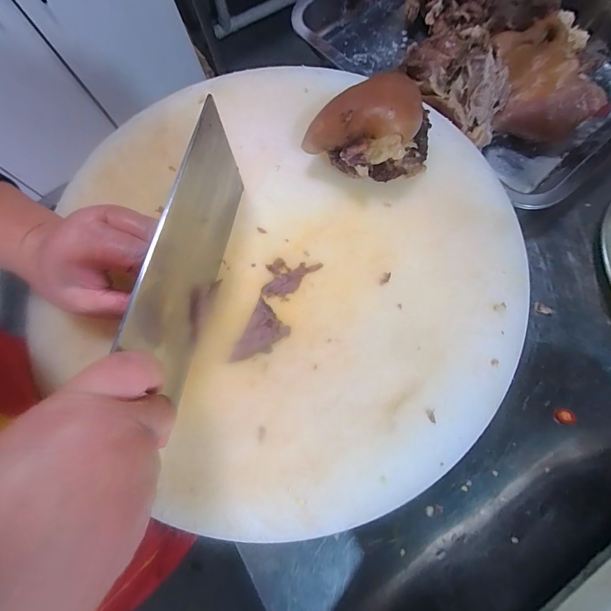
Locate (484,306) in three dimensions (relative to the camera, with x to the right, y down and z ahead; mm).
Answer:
(125, 1, 225)

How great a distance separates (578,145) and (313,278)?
13.26 inches

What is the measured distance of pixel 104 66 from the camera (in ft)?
3.25

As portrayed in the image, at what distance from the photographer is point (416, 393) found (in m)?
0.21

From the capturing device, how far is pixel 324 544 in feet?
0.85

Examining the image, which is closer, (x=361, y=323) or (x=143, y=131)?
(x=361, y=323)

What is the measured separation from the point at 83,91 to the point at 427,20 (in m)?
1.16

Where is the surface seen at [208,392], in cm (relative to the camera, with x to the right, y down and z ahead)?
(-6.6, 5.9, 21.9)

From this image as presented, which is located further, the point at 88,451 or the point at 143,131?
the point at 143,131

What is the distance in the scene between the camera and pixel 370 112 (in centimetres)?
21.3

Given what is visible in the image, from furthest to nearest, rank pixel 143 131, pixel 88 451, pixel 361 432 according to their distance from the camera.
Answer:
pixel 143 131
pixel 361 432
pixel 88 451

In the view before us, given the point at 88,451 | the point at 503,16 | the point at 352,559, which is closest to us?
the point at 88,451

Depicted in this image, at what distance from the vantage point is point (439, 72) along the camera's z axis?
296 mm

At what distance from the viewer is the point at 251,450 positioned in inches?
8.23

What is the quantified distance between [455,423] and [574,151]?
332mm

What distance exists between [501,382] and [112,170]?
35.2 centimetres

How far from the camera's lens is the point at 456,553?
0.25m

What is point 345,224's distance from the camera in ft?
0.83

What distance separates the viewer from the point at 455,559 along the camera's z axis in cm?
24.9

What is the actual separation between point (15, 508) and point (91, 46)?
1.29 meters

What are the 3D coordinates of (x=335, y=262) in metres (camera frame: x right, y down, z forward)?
(0.023, -0.033, 0.244)

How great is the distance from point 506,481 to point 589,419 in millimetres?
88

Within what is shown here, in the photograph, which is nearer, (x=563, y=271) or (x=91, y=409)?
(x=91, y=409)
